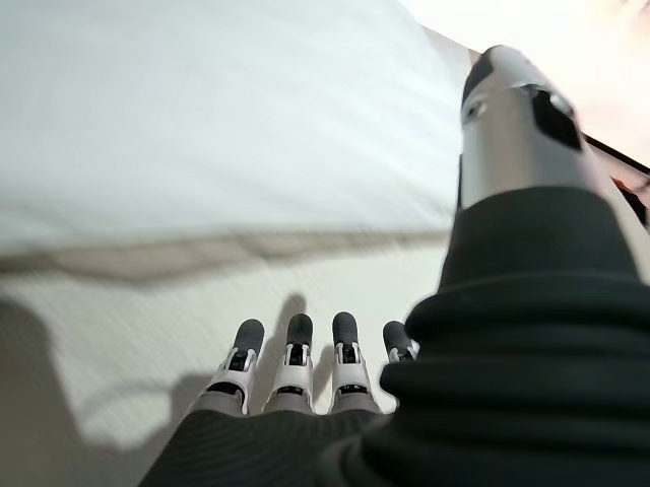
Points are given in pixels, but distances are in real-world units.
The straight-line distance between point 321,321 and point 275,341 is 3 centimeters.
Point 321,321 lies at roughly 22 centimeters from the camera.
The camera depth at point 275,341 is 21 centimeters.
